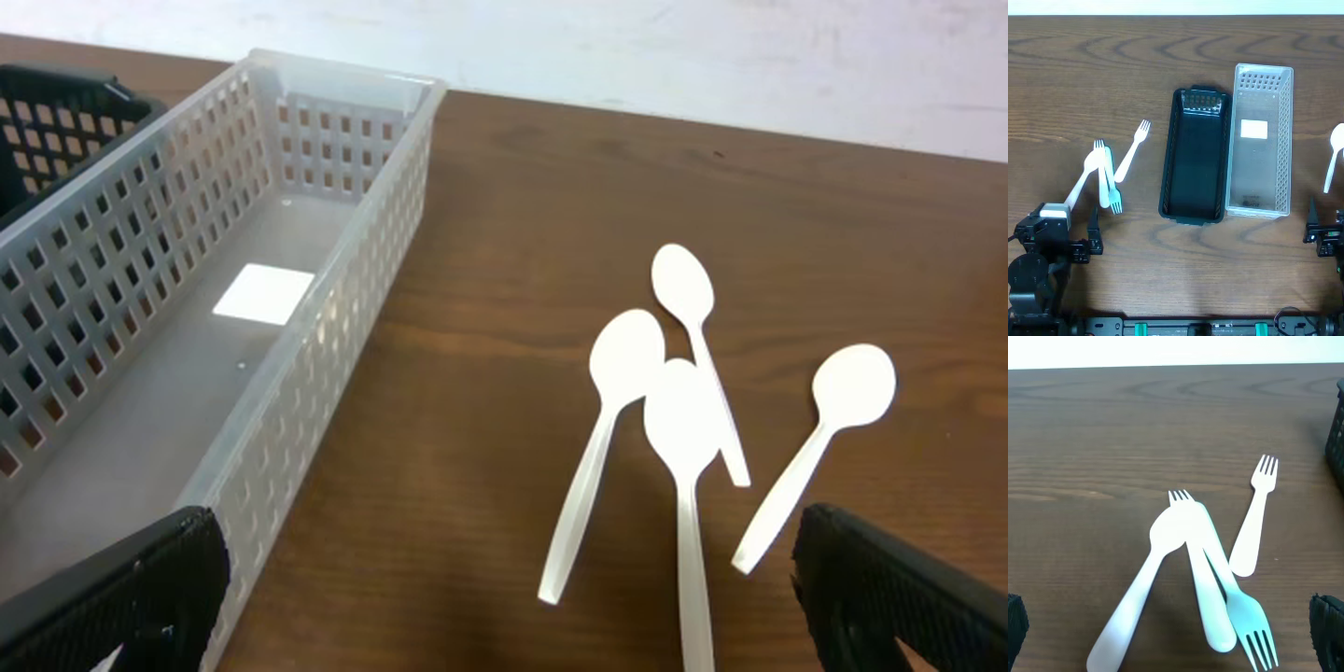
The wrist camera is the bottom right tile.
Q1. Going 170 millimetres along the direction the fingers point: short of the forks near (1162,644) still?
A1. No.

